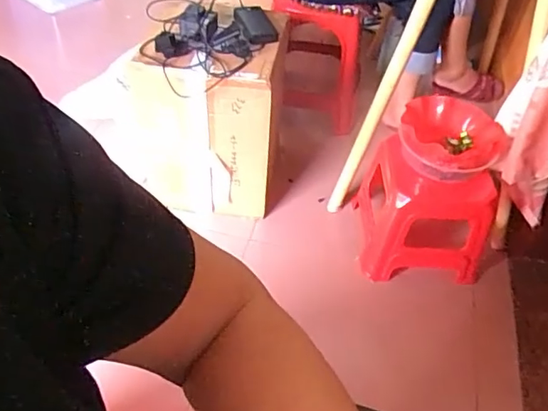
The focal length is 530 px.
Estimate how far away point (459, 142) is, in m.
1.236
